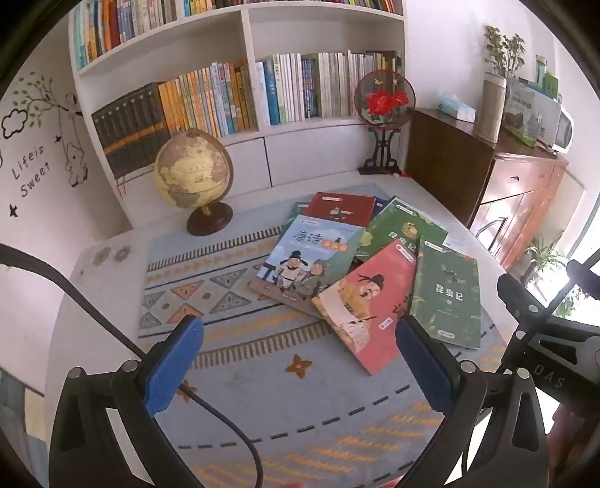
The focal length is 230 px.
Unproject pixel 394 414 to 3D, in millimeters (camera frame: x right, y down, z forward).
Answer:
(144, 244, 256)

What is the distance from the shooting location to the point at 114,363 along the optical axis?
322 millimetres

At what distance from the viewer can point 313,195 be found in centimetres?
65.2

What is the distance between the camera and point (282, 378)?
12.59 inches

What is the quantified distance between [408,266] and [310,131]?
472 mm

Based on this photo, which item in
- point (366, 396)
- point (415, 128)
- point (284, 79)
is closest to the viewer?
point (366, 396)

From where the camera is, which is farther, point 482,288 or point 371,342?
point 482,288

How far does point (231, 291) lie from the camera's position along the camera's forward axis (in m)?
0.45

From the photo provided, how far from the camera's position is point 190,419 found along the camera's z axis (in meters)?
0.27

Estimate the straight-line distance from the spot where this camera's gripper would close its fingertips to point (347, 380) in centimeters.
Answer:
25.5

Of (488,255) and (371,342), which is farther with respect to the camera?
(488,255)

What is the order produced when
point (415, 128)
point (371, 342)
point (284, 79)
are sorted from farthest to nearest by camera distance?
1. point (415, 128)
2. point (284, 79)
3. point (371, 342)

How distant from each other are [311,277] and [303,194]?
31.5 centimetres

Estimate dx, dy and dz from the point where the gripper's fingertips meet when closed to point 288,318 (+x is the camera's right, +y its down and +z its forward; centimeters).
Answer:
(-1.6, 8.6, 26.5)

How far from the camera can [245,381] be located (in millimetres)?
317

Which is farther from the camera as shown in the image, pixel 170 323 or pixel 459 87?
pixel 459 87

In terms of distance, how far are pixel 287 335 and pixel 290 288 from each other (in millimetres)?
91

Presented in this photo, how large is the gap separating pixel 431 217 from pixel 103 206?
2.62 meters

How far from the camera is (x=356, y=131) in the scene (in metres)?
0.65

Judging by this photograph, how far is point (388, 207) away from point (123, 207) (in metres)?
0.79

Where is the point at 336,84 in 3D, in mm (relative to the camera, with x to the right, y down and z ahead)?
(120, -512, 571)

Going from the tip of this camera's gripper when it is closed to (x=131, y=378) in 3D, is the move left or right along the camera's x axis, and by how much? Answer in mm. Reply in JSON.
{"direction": "left", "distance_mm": 57}

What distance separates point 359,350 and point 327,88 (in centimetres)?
69.9

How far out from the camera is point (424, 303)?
1.174 feet

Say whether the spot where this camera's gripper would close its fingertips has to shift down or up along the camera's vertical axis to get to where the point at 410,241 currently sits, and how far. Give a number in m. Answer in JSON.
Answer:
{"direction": "up", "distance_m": 0.054}

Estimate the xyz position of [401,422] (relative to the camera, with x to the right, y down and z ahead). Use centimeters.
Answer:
(15.3, 25.5, 24.3)

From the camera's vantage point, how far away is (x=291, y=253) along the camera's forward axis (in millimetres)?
477
